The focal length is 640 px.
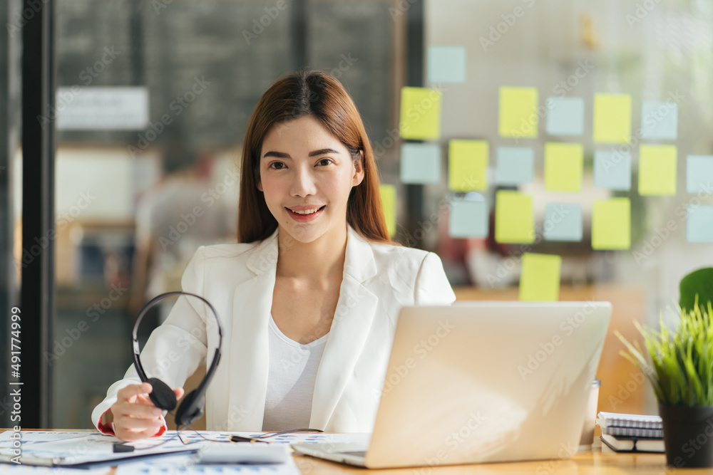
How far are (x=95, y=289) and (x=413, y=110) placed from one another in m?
1.61

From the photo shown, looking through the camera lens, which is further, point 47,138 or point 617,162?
point 617,162

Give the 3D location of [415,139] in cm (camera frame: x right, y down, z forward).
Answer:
(26, -43, 281)

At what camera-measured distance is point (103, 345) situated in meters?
2.87

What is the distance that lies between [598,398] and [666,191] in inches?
76.6

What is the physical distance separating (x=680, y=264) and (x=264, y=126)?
2162 millimetres

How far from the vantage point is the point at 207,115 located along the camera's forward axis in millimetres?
2896

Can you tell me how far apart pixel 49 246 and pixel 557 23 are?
7.43ft

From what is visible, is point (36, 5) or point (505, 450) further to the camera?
point (36, 5)

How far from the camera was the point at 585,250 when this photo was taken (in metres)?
2.83

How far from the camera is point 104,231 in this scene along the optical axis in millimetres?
2867

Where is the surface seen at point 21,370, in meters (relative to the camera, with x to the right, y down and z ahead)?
(-0.98, 0.39, 1.90)

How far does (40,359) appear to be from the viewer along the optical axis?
1910mm

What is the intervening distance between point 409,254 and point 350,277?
168mm

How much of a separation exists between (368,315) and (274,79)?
65.8 inches

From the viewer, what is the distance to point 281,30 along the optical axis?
2.89m

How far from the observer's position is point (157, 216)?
113 inches

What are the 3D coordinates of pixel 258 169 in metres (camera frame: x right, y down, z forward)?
(-0.25, -0.17, 1.64)

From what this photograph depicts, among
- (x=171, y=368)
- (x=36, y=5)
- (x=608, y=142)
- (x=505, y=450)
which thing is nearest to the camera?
(x=505, y=450)

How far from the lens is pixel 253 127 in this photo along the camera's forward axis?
1.61m

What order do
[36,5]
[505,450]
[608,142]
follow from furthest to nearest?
[608,142] > [36,5] > [505,450]

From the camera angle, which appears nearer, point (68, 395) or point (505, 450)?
point (505, 450)

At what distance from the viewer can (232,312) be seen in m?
1.56
